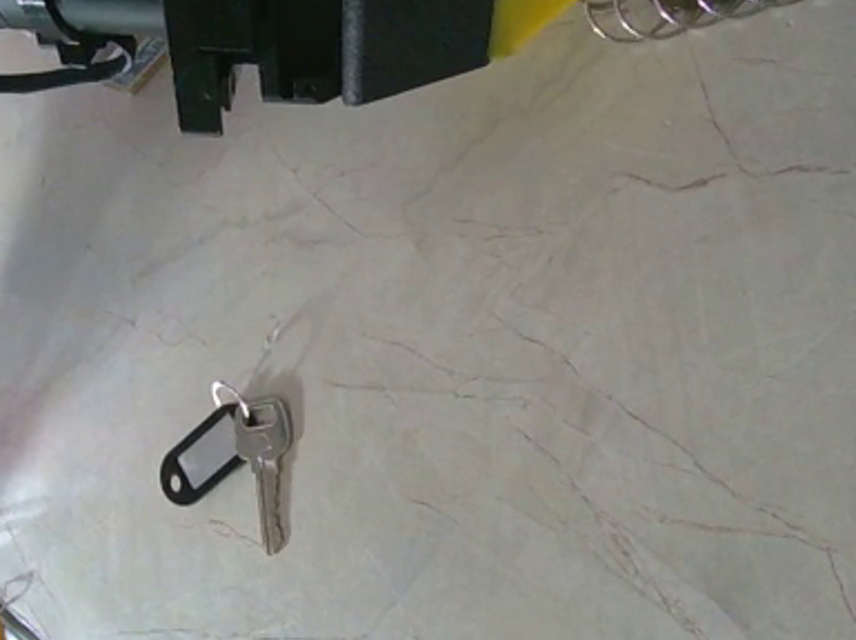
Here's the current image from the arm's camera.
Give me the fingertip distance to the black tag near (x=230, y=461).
23.2 centimetres
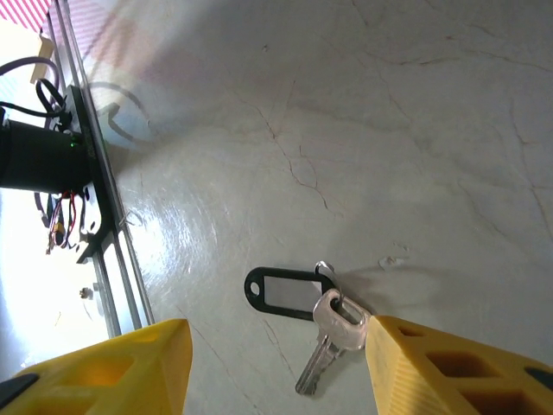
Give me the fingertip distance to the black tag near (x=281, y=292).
7.2 centimetres
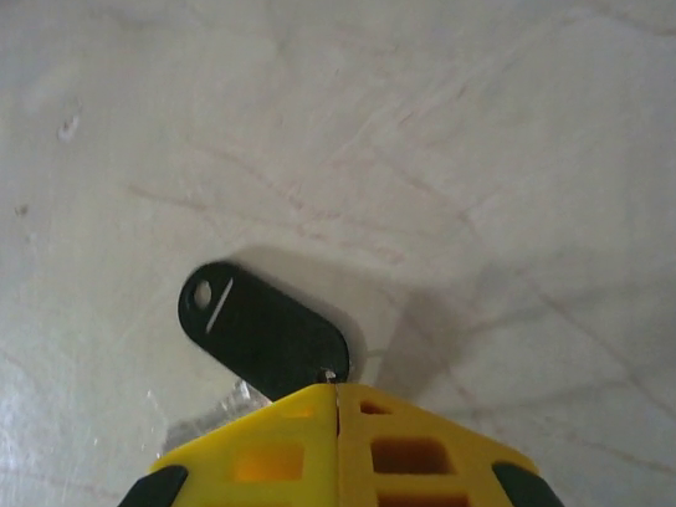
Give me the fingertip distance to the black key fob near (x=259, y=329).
3.2 centimetres
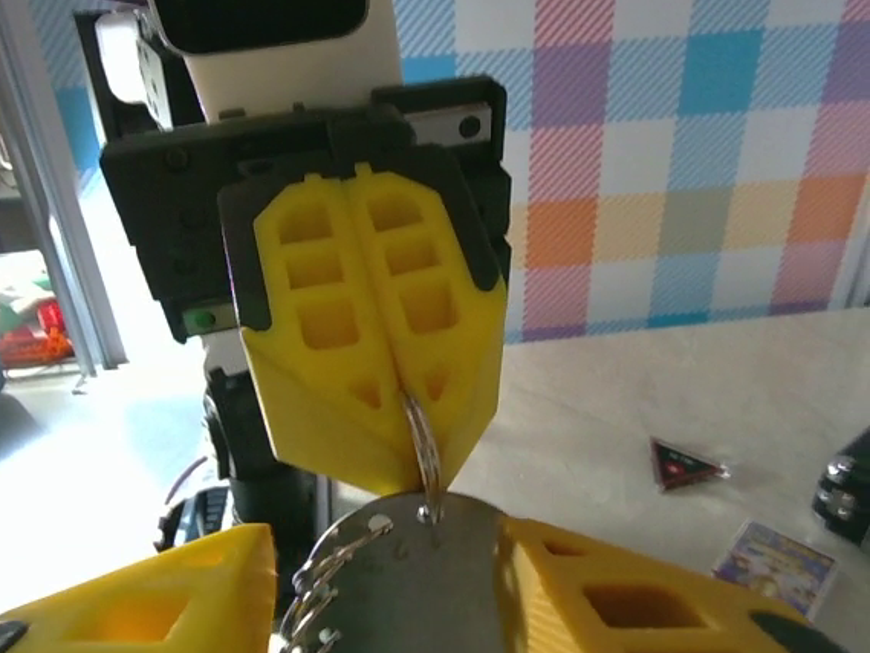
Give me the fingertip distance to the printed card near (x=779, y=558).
44.5 centimetres
